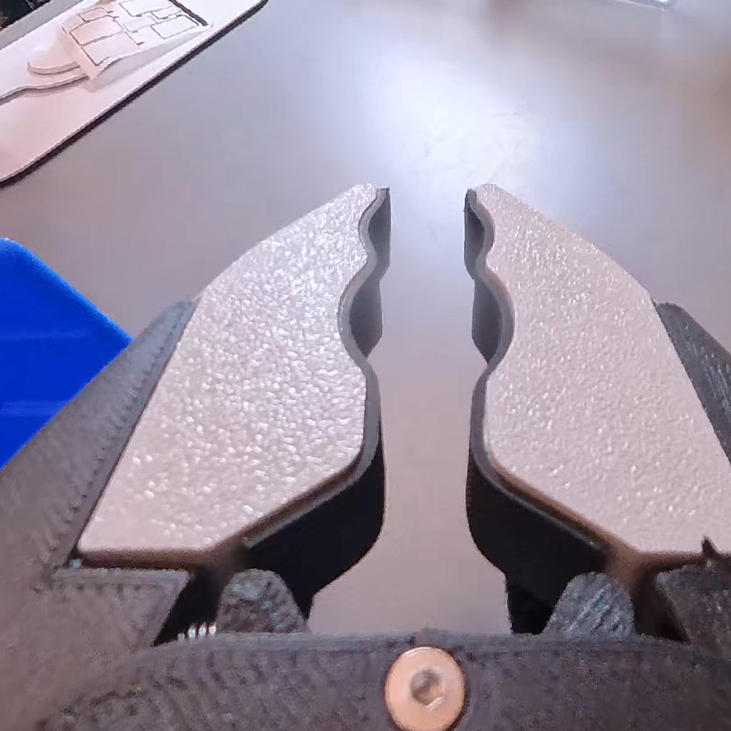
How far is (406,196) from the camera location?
26.2 cm

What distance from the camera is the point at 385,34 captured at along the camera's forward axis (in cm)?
33.9

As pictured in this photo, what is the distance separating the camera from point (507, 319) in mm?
91

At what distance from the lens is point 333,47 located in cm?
34.8

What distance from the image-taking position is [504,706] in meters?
0.054

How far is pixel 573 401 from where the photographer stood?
8.0 cm

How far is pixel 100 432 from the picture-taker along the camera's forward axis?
0.266 feet

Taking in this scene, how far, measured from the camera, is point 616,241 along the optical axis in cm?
21.8

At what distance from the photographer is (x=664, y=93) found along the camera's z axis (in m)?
0.250
